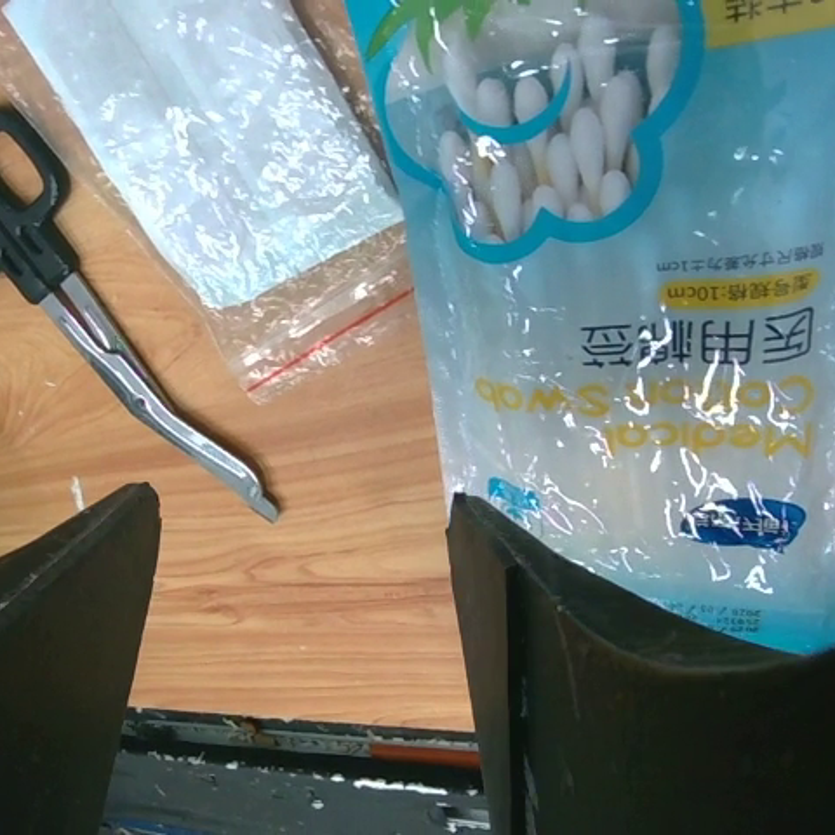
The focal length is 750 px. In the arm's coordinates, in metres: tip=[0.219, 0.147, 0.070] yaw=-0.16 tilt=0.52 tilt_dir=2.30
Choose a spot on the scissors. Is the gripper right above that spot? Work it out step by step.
Scissors: pixel (32, 253)
Where the gripper would land: (400, 374)
Gap right in the picture ≈ -0.114 m
Gap up in the picture ≈ 0.019 m
Picture right, in the arm's axes = (cos(yaw), sin(yaw)) = (cos(-0.16), sin(-0.16)) = (0.987, -0.159)
Picture up, in the arm's axes = (-sin(yaw), cos(yaw)) = (0.159, 0.987)
Move = gap right · picture right + gap up · picture up = -0.114 · (0.987, -0.159) + 0.019 · (0.159, 0.987) = (-0.109, 0.037) m
Target = tip + move = (0.219, 0.147) + (-0.109, 0.037) = (0.110, 0.184) m
Length of the move = √((-0.109)² + 0.037²) = 0.115 m
Lined up (within 0.02 m)? 0.115 ≥ 0.02, so no
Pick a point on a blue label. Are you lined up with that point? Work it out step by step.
Blue label: pixel (754, 522)
Where the gripper would land: (400, 374)
Gap right in the picture ≈ 0.086 m
Gap up in the picture ≈ -0.014 m
Picture right, in the arm's axes = (cos(yaw), sin(yaw)) = (cos(-0.16), sin(-0.16)) = (0.987, -0.159)
Picture up, in the arm's axes = (-sin(yaw), cos(yaw)) = (0.159, 0.987)
Move = gap right · picture right + gap up · picture up = 0.086 · (0.987, -0.159) + (-0.014) · (0.159, 0.987) = (0.083, -0.027) m
Target = tip + move = (0.219, 0.147) + (0.083, -0.027) = (0.302, 0.120) m
Length of the move = √(0.083² + (-0.027)²) = 0.087 m
Lined up (within 0.02 m)? 0.087 ≥ 0.02, so no
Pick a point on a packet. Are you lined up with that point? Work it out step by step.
Packet: pixel (653, 148)
Where the gripper would land: (400, 374)
Gap right in the picture ≈ 0.050 m
Gap up in the picture ≈ 0.064 m
Picture right, in the arm's axes = (cos(yaw), sin(yaw)) = (cos(-0.16), sin(-0.16)) = (0.987, -0.159)
Picture up, in the arm's axes = (-sin(yaw), cos(yaw)) = (0.159, 0.987)
Move = gap right · picture right + gap up · picture up = 0.050 · (0.987, -0.159) + 0.064 · (0.159, 0.987) = (0.060, 0.055) m
Target = tip + move = (0.219, 0.147) + (0.060, 0.055) = (0.279, 0.202) m
Length of the move = √(0.060² + 0.055²) = 0.081 m
Lined up (within 0.02 m)? 0.081 ≥ 0.02, so no
